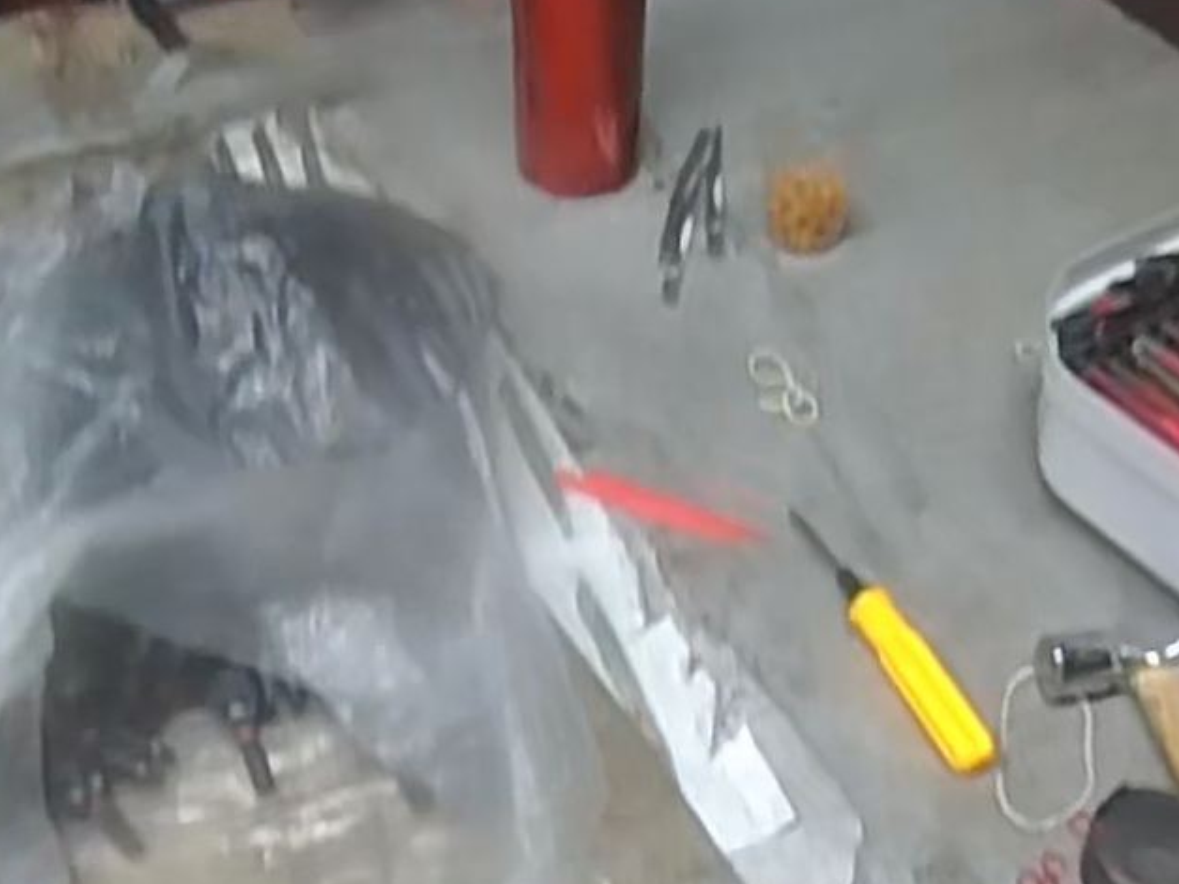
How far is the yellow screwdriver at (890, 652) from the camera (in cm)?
49.0
